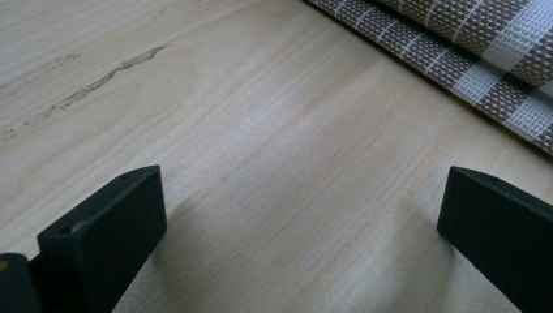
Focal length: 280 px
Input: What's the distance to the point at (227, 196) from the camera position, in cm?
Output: 10.3 centimetres from the camera.
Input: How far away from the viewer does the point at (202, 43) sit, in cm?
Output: Its depth is about 13.7 centimetres.
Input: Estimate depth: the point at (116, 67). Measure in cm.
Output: Around 13.0 centimetres.
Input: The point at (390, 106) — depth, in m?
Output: Around 0.120 metres.
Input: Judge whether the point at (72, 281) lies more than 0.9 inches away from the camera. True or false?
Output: True
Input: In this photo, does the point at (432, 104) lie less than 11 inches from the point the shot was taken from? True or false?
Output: True
